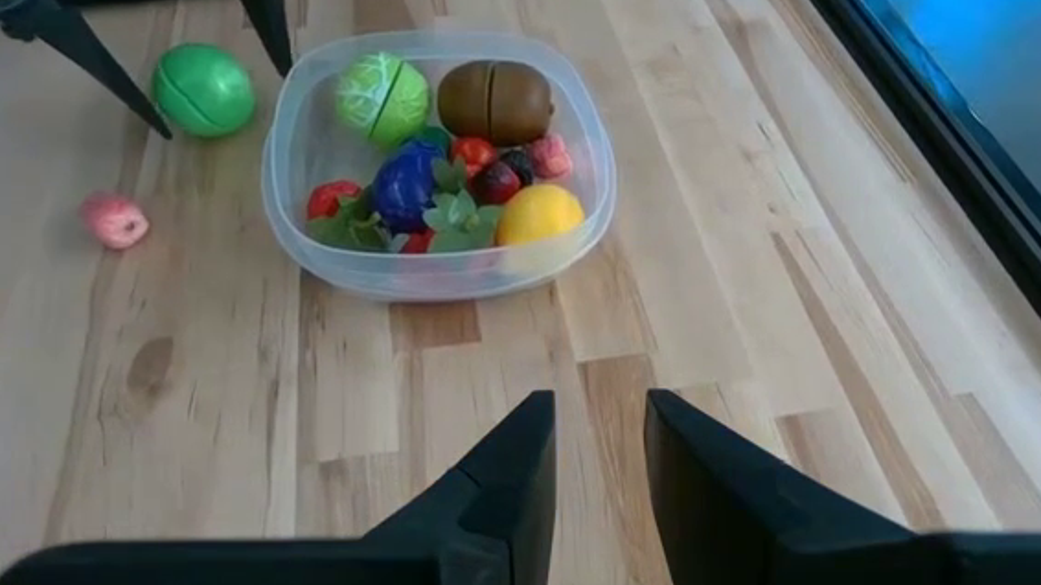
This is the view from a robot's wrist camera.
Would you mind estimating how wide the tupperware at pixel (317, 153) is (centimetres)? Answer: I'd put it at 17.0 centimetres.
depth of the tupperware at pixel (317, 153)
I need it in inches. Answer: 13.2 inches or so.
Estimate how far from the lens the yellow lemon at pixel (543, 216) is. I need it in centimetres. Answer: I'd say 28.4 centimetres.
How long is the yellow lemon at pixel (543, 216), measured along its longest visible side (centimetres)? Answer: Best guess, 4.0 centimetres.
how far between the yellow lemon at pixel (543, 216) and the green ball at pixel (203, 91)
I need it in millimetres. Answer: Approximately 201 millimetres.
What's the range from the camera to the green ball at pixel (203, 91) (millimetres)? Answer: 319 millimetres or so.
